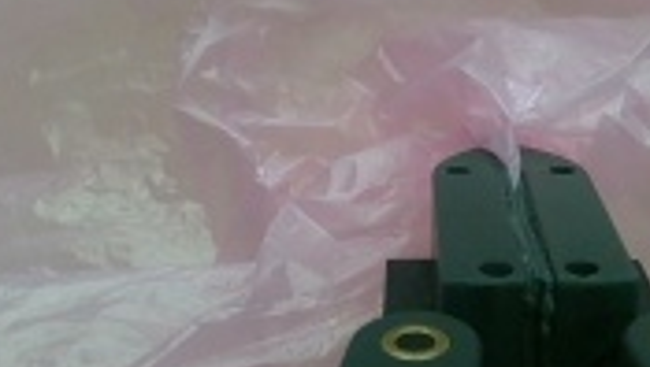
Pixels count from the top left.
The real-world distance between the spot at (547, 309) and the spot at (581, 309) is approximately 4 mm.
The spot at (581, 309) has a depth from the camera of 82 mm.
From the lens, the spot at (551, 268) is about 84 mm away.
